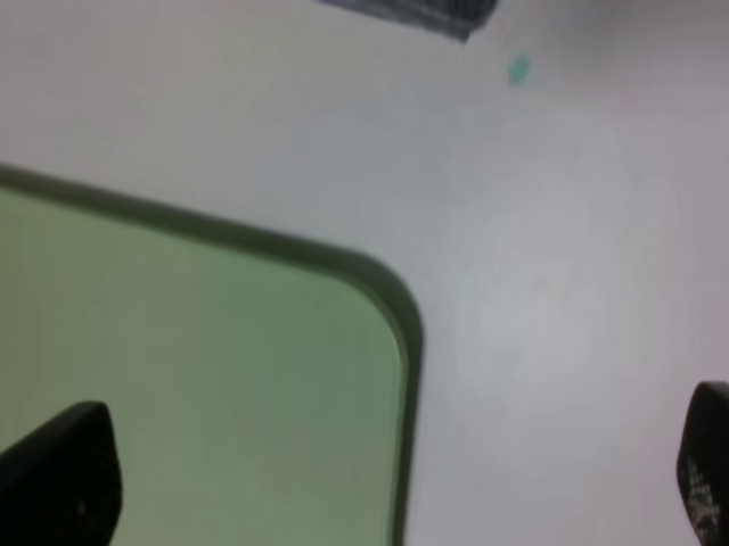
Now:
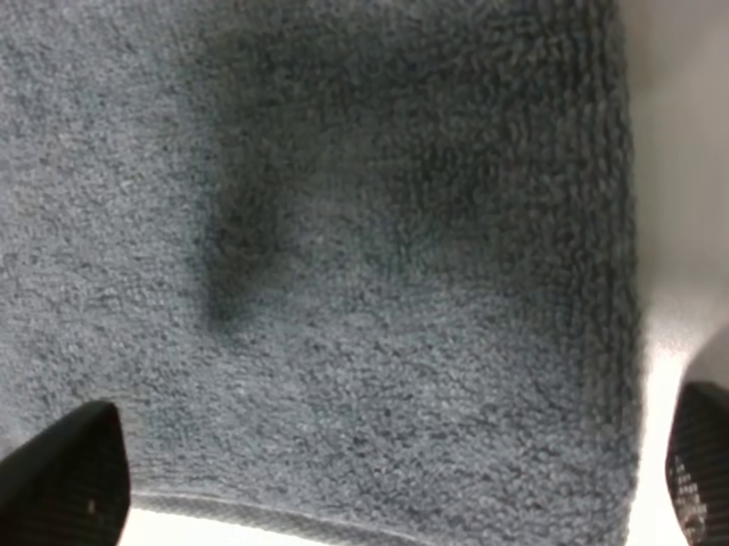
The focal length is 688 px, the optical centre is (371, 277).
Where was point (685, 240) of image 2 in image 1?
out of view
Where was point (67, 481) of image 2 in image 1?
on the gripper
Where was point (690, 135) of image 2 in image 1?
out of view
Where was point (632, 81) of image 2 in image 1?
out of view
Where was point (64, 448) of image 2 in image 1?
on the gripper
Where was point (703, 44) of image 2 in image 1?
out of view
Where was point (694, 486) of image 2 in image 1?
on the gripper
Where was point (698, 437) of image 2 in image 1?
on the gripper
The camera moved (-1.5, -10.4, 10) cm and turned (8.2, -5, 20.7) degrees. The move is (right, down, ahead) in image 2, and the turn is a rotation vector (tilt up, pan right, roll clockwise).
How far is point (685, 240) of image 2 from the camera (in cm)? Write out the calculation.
Same point in image 1: out of view, so can't triangulate
Estimated depth ≈ 11.3 cm
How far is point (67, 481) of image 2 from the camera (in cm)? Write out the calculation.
Same point in image 1: it moves with the camera, so can't triangulate
Estimated depth ≈ 10.2 cm
